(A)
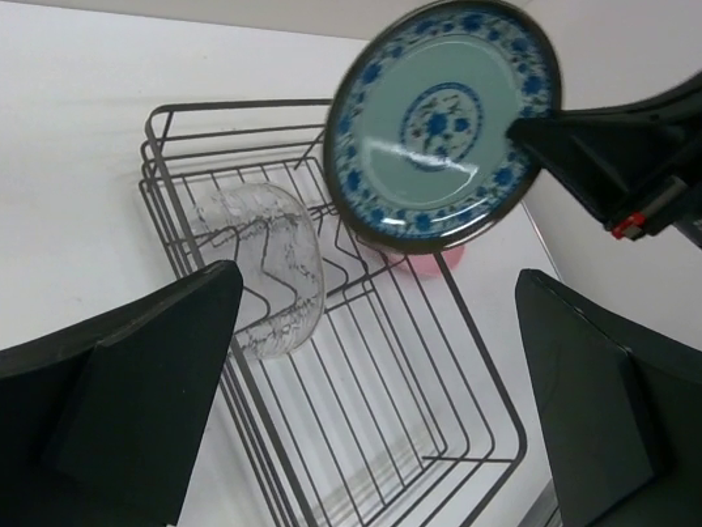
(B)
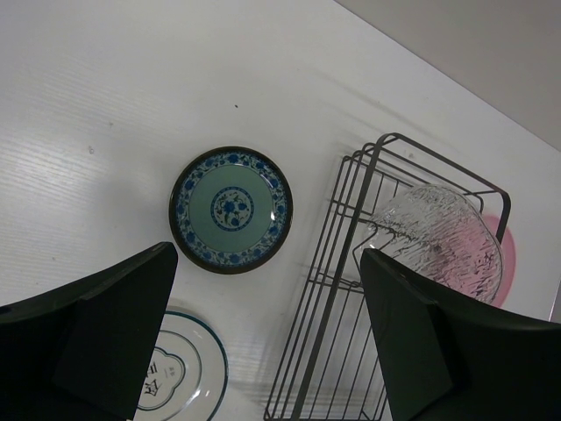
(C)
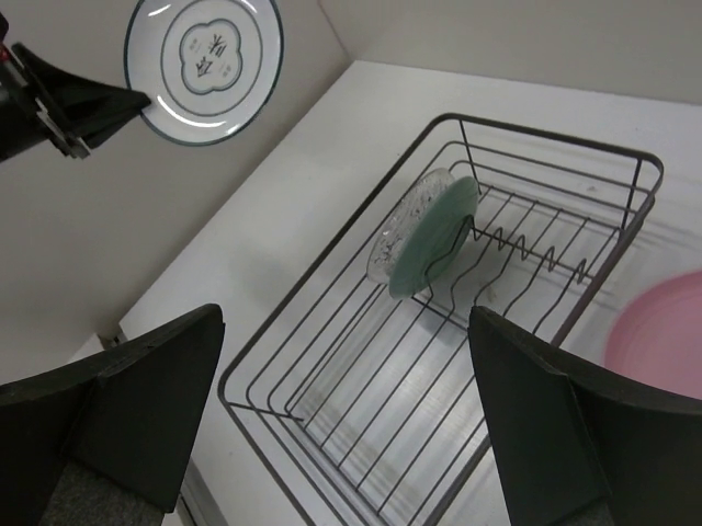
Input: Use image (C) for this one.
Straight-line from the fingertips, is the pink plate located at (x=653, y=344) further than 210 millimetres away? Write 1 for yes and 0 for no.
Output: 1
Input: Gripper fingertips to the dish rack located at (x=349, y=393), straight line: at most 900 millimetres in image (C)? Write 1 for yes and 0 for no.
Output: 1
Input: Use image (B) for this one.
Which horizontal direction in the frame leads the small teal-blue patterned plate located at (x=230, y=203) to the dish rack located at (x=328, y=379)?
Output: right
